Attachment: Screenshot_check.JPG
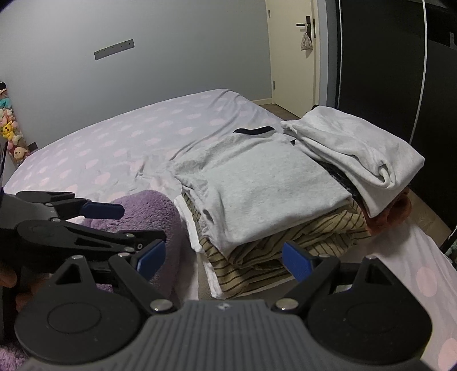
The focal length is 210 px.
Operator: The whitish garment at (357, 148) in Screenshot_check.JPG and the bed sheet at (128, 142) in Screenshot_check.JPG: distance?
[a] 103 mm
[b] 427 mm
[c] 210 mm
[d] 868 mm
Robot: d
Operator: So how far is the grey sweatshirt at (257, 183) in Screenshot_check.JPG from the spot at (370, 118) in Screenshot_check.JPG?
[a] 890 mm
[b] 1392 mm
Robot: b
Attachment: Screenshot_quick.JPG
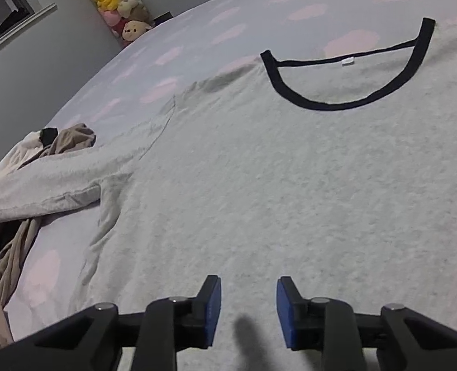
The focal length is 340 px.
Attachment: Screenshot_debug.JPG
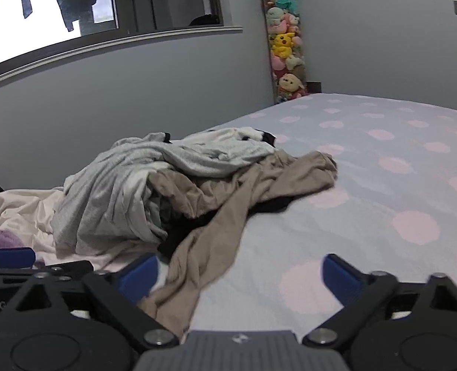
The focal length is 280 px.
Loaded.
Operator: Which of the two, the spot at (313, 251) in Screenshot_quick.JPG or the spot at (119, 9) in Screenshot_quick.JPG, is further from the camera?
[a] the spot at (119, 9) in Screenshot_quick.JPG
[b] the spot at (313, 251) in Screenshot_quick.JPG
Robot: a
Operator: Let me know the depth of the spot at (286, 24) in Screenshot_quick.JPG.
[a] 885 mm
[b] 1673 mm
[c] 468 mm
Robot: c
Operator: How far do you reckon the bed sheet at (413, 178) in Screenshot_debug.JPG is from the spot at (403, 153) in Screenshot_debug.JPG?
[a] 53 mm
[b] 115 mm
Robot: b
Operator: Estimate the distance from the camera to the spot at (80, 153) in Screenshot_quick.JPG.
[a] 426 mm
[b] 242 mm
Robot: a
